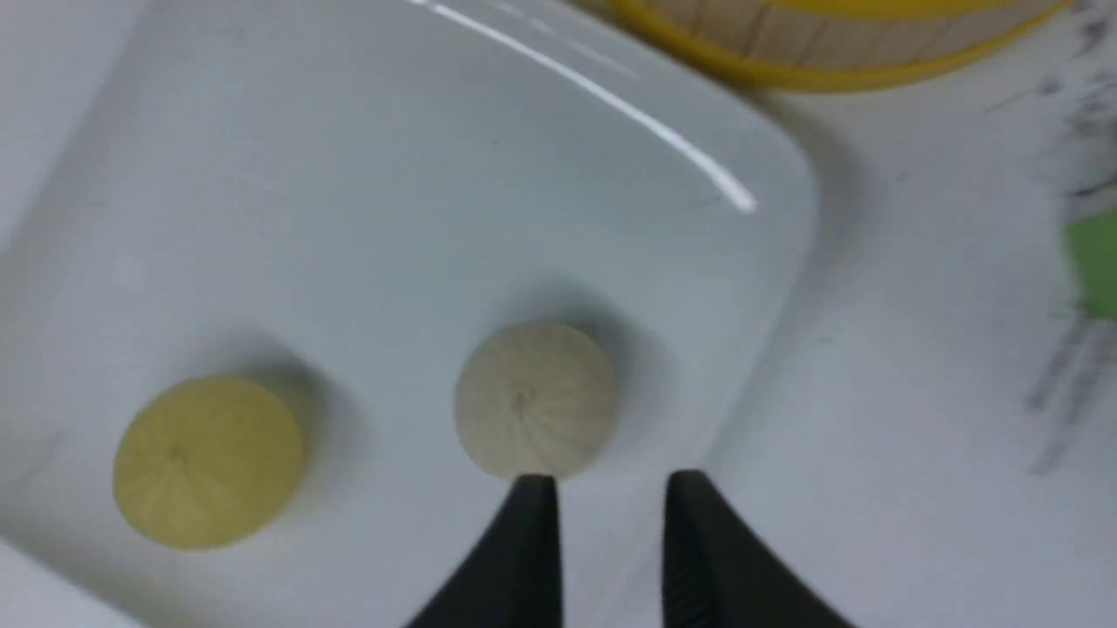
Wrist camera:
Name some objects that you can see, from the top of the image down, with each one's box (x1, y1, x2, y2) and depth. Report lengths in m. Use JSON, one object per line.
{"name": "yellow basket", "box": [611, 0, 1068, 92], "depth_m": 0.229}
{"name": "white plastic tray", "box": [0, 0, 817, 627], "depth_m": 0.276}
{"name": "beige round object", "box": [456, 323, 619, 479], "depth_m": 0.228}
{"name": "yellow round object", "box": [113, 377, 305, 550], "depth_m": 0.239}

